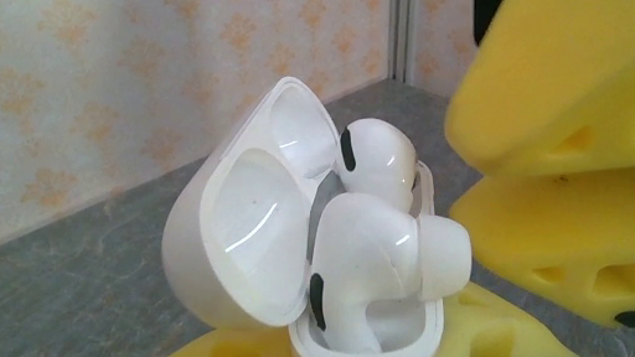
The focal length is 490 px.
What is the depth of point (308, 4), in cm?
76.9
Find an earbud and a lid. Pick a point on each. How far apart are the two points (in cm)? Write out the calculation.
Earbud: pixel (376, 252), depth ≈ 6.2 cm
Lid: pixel (241, 213), depth ≈ 6.5 cm
Offset in the image plane ≈ 1.8 cm
Depth offset = 6.5 − 6.2 = 0.3 cm
Total distance = √(offset in the image plane² + depth offset²) = √(1.8² + 0.3²) = 1.8 cm
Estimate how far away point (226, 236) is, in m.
0.060
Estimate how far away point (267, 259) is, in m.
0.063
